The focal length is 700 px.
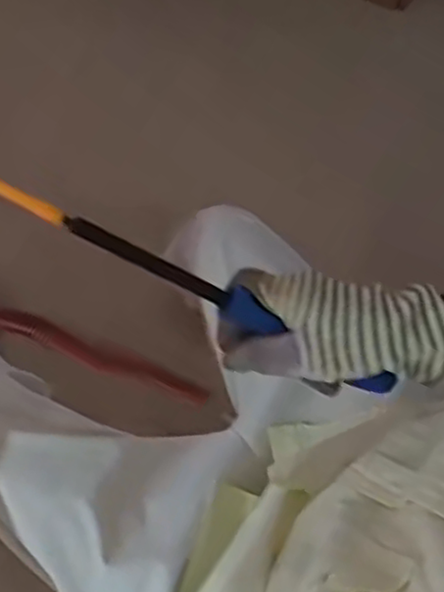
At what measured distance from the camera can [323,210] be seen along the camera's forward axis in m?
1.17

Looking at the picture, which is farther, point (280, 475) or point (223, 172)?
point (223, 172)

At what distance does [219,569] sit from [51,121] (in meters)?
0.92

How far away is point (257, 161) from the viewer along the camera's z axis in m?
1.16

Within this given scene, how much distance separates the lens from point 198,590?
0.53 m

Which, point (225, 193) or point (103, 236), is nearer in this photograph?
point (103, 236)

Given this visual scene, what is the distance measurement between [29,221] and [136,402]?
405mm

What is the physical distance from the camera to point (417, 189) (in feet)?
3.70

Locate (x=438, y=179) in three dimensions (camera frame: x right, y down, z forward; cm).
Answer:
(34.2, -18.3, 111.2)

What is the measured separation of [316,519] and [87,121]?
95.7 centimetres

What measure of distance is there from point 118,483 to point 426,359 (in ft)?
0.98

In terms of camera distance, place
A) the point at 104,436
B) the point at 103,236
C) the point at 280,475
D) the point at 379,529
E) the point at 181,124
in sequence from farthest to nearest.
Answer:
the point at 181,124 > the point at 104,436 > the point at 280,475 > the point at 103,236 > the point at 379,529

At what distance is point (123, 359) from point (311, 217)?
40.1 cm

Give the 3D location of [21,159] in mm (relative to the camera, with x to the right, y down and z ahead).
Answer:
(-363, -246, 1273)

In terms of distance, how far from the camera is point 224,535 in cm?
56.6

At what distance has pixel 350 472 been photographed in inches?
16.11

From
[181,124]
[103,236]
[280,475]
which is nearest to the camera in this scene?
[103,236]

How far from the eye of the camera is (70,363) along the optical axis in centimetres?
116.7

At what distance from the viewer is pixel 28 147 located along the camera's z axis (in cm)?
125.4

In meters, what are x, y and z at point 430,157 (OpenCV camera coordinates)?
(0.328, -0.217, 1.107)

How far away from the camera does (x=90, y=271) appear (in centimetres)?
130.4

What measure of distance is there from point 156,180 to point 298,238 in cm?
26.8

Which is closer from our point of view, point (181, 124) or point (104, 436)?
point (104, 436)
